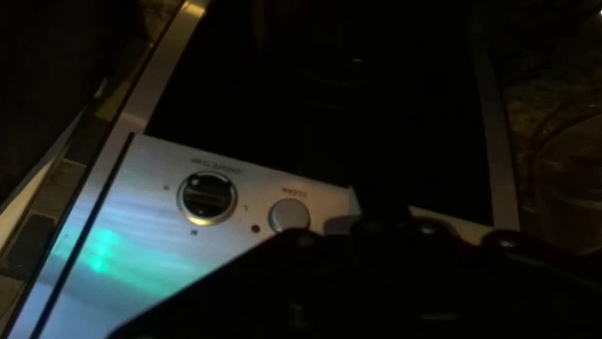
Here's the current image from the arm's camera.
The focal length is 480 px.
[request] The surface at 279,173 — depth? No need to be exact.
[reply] Approximately 17 centimetres.
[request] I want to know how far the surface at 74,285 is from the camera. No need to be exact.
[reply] Approximately 15 centimetres.
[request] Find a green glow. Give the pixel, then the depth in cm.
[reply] 102,253, 15 centimetres
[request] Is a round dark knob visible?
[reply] Yes.
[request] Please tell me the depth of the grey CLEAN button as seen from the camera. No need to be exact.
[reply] Approximately 16 centimetres.
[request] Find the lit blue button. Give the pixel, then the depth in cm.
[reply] I can't see the lit blue button here.
